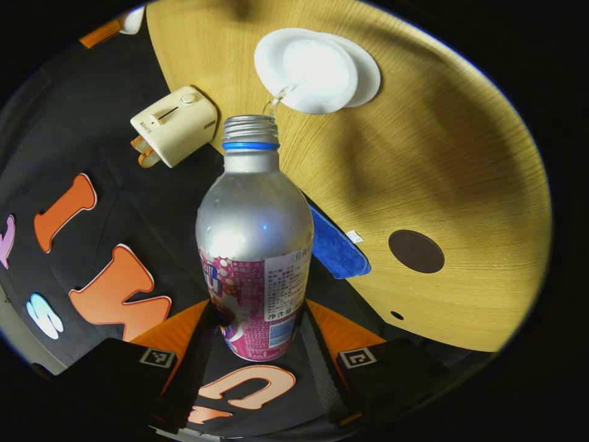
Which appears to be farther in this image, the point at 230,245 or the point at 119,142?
the point at 119,142

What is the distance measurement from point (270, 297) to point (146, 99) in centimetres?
64.8

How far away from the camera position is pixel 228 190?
8.0 cm

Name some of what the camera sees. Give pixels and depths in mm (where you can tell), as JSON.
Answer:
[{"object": "white saucer", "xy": [369, 70]}, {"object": "pale wooden table", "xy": [448, 153]}, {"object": "white teacup", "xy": [318, 69]}, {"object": "folded blue cloth", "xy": [336, 248], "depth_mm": 371}, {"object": "round dark-brown coaster", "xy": [416, 251], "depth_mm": 218}, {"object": "cream toaster", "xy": [175, 125], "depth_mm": 218}]

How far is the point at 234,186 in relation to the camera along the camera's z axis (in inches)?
3.16

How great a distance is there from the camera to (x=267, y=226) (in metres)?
0.08

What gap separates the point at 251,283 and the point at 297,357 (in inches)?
16.10

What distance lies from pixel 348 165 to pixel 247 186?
0.16 meters

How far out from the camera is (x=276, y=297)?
9.0 cm

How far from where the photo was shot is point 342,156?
0.666ft

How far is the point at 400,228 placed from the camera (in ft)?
0.70

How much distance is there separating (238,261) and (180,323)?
0.06m

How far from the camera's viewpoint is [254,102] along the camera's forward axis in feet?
0.69

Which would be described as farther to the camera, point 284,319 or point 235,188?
point 284,319

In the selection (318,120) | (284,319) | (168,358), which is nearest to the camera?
(168,358)

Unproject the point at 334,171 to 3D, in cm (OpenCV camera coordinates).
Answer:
(5.1, -6.9, 23.4)

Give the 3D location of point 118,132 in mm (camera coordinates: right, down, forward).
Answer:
(-460, -289, 315)

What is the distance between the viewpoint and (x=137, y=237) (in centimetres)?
28.2
